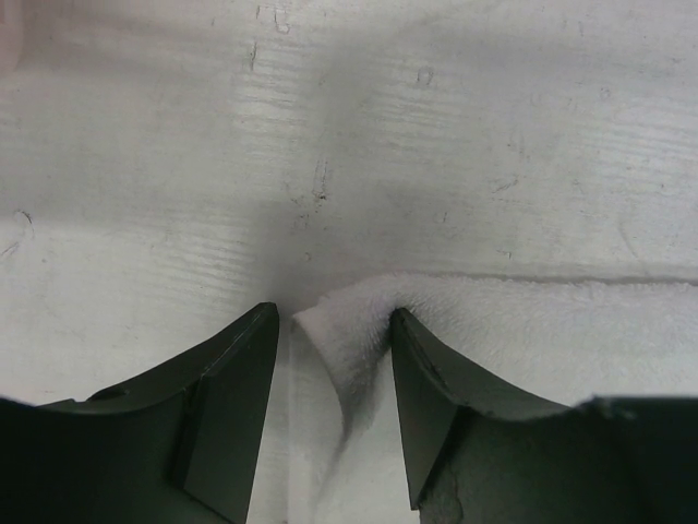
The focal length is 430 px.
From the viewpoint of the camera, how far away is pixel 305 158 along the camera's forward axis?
0.136m

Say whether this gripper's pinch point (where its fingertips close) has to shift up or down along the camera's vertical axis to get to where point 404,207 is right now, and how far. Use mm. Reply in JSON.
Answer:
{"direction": "up", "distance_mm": 37}

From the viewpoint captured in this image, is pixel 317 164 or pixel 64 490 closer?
pixel 64 490

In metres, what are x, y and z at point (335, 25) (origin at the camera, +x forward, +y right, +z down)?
(0.123, -0.003, -0.070)

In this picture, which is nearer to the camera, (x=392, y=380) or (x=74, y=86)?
(x=74, y=86)

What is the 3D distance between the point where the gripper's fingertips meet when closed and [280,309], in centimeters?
1.9

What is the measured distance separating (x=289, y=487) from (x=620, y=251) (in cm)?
15.9

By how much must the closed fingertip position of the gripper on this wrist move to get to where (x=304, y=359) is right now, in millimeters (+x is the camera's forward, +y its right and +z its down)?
(9, -10, 17)

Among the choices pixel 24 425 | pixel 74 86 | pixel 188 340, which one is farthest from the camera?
pixel 188 340

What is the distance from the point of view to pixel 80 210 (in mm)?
140

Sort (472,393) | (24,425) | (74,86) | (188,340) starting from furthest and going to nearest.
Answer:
(188,340) > (74,86) > (472,393) > (24,425)

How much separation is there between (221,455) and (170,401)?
29mm

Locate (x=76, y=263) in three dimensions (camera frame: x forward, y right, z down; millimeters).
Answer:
(146, -93, -1)

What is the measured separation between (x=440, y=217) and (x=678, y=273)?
3.55 inches

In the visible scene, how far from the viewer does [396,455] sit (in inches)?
6.90

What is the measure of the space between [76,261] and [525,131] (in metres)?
0.155

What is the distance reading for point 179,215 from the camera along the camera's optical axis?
14.1cm

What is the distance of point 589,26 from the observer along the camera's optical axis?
0.124 m

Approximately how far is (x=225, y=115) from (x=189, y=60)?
0.71 inches

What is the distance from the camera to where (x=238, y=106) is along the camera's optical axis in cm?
13.0

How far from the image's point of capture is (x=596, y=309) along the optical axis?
0.511 feet

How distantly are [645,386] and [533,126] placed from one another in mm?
114

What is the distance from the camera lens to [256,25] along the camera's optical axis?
12.3 centimetres

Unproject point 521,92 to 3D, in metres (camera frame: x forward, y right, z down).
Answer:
(0.130, 0.054, -0.053)

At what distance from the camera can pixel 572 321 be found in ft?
0.513

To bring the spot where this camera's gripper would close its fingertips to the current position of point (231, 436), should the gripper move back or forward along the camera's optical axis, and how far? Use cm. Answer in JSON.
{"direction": "back", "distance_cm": 5.3}

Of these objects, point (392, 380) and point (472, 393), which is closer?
point (472, 393)
